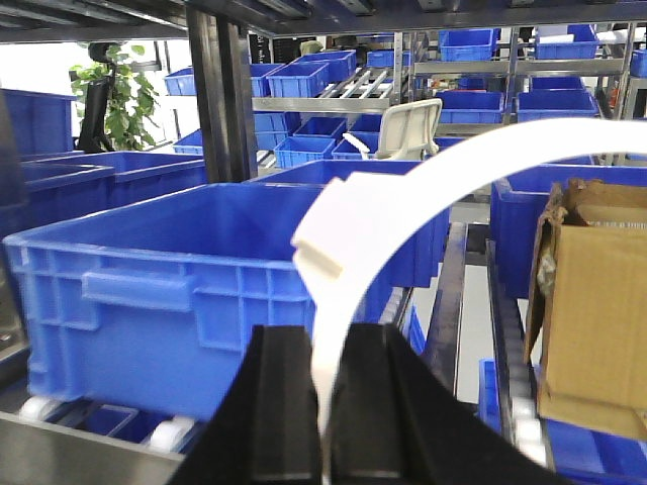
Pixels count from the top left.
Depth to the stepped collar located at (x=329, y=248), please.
It's about 11.1cm away.
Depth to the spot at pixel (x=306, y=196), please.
It's about 80.5cm away.
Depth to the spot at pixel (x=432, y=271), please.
It's about 80.1cm away.
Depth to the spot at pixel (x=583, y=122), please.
It's about 9.5cm away.
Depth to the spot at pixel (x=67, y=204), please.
It's about 81.0cm away.
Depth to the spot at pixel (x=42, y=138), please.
It's about 121.8cm away.
